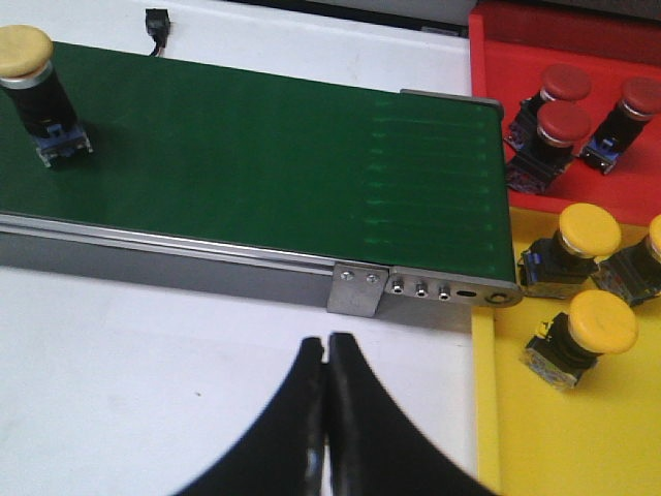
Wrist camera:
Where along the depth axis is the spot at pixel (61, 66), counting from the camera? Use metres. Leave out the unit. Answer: 0.363
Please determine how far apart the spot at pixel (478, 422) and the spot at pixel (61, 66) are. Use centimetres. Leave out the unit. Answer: 36.4
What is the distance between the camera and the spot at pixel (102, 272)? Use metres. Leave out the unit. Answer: 0.345
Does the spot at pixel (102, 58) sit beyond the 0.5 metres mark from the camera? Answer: no
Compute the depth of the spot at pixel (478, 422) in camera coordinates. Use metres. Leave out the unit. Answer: 0.301
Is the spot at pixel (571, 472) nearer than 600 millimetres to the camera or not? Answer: yes
